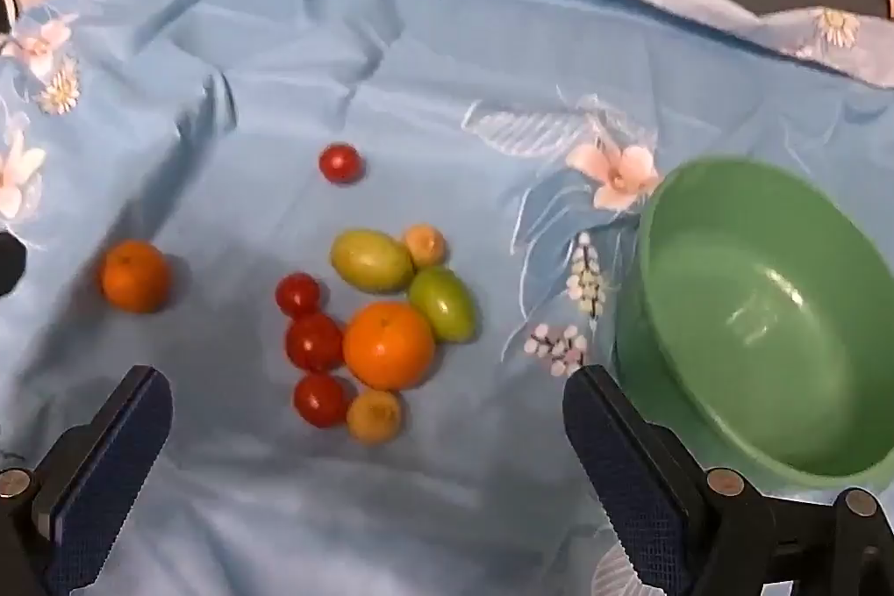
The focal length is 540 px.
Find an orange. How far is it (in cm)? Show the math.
Location: (389, 347)
Edges: (344, 345), (434, 345)
Size in pixels = 434 − 344 = 90 px
True size ≈ 3.5 cm
Depth = focal length × true size ÷ size in pixels = 540 × 3.5 ÷ 90 = 21.0 cm
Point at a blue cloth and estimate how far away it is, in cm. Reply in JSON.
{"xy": [302, 592], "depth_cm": 15.2}
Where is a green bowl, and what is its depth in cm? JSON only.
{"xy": [765, 334], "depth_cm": 21.4}
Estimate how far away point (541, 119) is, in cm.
31.0
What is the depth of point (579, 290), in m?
0.242
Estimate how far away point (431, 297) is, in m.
0.217
